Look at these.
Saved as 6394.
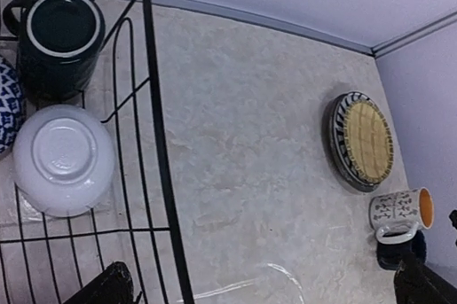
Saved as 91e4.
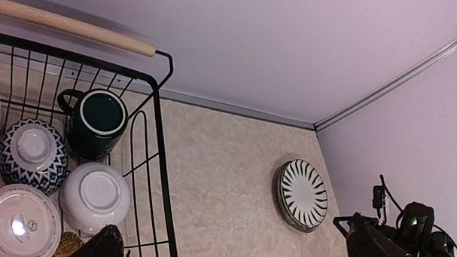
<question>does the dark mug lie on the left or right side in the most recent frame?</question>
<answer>left</answer>
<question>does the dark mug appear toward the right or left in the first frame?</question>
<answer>left</answer>
